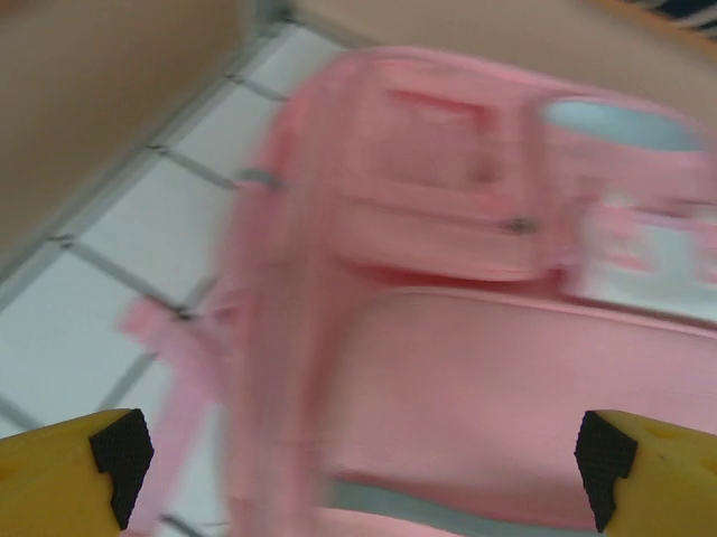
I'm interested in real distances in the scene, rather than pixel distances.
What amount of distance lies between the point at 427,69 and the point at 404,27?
0.17 metres

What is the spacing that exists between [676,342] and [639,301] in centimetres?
2.5

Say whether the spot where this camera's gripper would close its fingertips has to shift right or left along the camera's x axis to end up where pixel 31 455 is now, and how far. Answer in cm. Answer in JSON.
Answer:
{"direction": "left", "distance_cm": 5.3}

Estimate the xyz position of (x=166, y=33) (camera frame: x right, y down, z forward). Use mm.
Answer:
(-155, -195, 358)

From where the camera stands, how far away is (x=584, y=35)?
35.6cm

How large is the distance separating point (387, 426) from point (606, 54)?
0.35 metres

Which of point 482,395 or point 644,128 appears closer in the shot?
point 482,395

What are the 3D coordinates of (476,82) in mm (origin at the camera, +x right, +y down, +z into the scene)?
(79, -125, 291)

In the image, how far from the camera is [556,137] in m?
0.29

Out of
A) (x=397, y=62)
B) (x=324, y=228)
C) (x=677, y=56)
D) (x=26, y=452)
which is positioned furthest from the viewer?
(x=677, y=56)

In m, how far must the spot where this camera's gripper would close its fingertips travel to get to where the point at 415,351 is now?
0.12

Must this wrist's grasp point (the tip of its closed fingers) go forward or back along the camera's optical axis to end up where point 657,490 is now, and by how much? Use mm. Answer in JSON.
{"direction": "back", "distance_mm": 22}

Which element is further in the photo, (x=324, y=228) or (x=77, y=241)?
(x=77, y=241)

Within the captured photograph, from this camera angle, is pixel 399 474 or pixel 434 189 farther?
pixel 434 189

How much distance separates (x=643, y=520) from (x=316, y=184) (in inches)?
8.43

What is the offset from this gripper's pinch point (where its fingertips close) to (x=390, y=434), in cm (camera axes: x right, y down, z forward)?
(1.4, 3.9, 10.5)

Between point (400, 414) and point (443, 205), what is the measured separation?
120 mm

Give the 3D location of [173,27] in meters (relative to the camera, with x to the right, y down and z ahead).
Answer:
(-0.151, -0.201, 0.362)

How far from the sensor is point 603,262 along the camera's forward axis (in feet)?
0.79

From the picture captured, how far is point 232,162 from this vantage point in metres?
0.36

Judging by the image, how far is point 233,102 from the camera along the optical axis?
38.7 cm

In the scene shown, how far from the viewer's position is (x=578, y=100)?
1.000ft

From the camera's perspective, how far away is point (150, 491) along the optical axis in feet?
0.82

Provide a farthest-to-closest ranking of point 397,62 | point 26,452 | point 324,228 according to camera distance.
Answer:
point 397,62 → point 324,228 → point 26,452

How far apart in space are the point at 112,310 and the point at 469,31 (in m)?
0.37

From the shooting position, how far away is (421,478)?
0.20m

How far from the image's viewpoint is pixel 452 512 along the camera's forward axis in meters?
0.19
